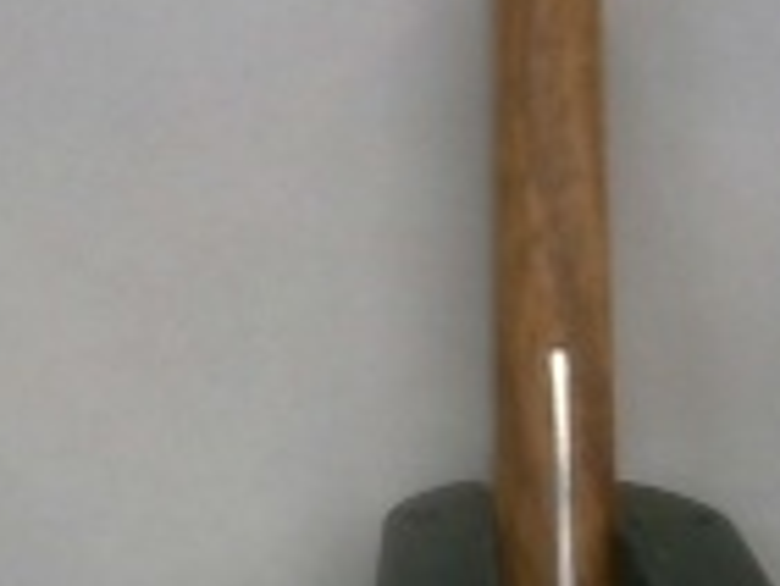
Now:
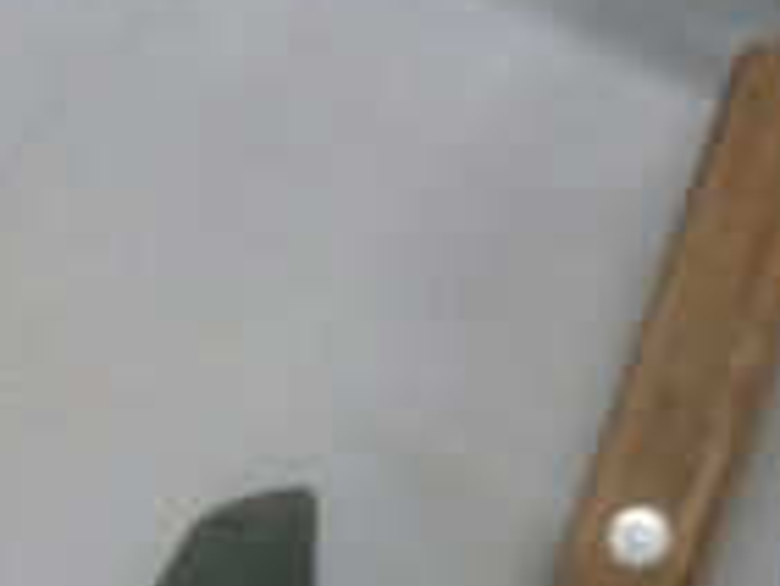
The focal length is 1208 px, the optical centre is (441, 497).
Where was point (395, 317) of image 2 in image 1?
[680, 395]
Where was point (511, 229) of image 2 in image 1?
out of view
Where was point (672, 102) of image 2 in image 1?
out of view
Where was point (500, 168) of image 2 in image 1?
out of view
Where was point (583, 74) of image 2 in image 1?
out of view
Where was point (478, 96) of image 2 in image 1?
out of view
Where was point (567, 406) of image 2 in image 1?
out of view
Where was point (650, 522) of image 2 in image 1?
out of view
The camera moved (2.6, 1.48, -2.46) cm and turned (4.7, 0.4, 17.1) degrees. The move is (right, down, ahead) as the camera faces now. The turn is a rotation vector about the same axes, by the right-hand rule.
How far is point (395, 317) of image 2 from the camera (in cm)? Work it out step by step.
Same point in image 1: (680, 395)
Lens distortion: small
With the camera's turn undone = (680, 395) rotated by (-4.7, -0.4, -17.1) degrees = (644, 429)
Shift in x = 644 - 395 = 249 px
Pixels from centre = 644 - 441 = 203 px
Depth = (focal length * move right - pixels from centre * move ahead) / shift = (1208 * 2.6 - 203 * (-2.46)) / 249 = (3140.8 - (-499.38)) / 249 = 3640.18 / 249 = 14.6 cm
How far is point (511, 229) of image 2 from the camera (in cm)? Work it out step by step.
Same point in image 1: out of view, so can't triangulate
Estimated depth: about 14.9 cm
